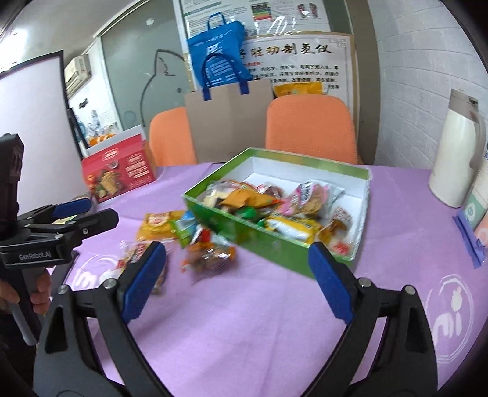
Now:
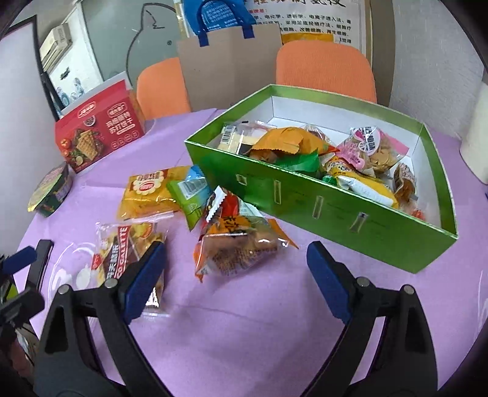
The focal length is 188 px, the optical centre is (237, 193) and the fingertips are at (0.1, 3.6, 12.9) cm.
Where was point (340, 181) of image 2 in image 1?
[268, 223]
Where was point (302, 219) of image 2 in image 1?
[251, 247]
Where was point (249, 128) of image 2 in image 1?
[224, 187]
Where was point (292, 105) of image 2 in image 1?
[266, 163]
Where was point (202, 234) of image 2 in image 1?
[187, 250]
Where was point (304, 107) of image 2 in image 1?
[275, 165]
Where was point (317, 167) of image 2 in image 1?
[253, 215]
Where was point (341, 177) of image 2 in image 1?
[270, 220]
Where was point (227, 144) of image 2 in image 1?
[209, 197]
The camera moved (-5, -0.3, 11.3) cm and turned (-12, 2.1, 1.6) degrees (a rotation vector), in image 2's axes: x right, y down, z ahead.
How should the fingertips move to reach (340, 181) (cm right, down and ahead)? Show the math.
Match in image 1: (268, 223)
Lens distortion: too large to triangulate
Depth ~ 14.1 cm
Right of the camera ~ 8.7 cm
Down from the camera ~ -1.0 cm
Offset = (right, down, depth) - fingertips = (8.7, -1.0, 14.1) - (0.1, 3.6, 12.9) = (8.6, -4.6, 1.2) cm
Is that point where the fingertips would close? no
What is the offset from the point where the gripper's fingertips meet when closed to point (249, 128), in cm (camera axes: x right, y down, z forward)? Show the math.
Match in image 1: (224, 187)
Lens distortion: small
With the camera's turn undone = (224, 187) rotated by (12, -2.1, -1.6) degrees = (216, 147)
Disparity in x = 216 - 249 = -33 px
Pixels from centre = 216 - 237 = -21 px
Depth = (focal length * move right - pixels from centre * move ahead) / disparity = (188 * (-5) - (-21) * 11.3) / (-33) = (-940 - (-237.3)) / (-33) = -702.7 / (-33) = 21.3 cm
Right of the camera ~ 1.4 cm
Down from the camera ~ -7.7 cm
Offset = (right, down, depth) - fingertips = (1.4, -7.7, 21.3) - (0.1, 3.6, 12.9) = (1.3, -11.3, 8.4) cm
Is that point where the fingertips would close? no
